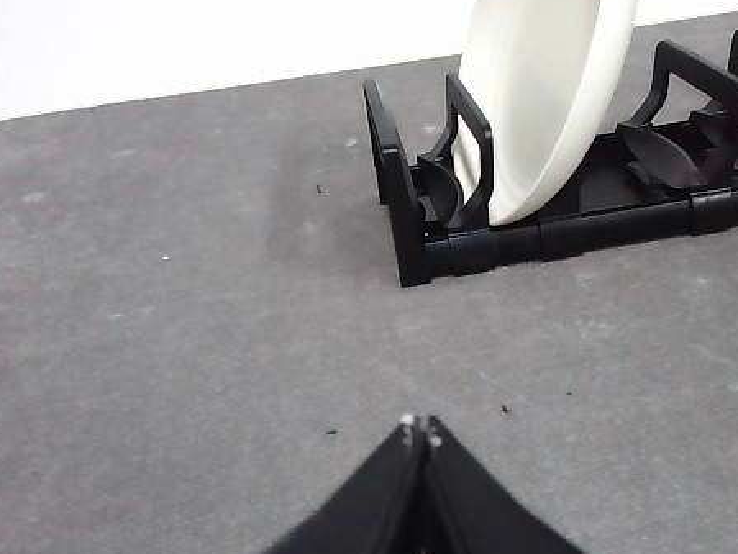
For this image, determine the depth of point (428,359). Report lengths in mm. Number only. 342
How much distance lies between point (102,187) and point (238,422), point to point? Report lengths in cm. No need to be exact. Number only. 31
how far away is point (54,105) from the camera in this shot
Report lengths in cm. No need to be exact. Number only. 75
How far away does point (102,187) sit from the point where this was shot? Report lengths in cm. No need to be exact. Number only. 57
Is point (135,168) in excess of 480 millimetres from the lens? yes
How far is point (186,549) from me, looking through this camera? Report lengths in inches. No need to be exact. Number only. 11
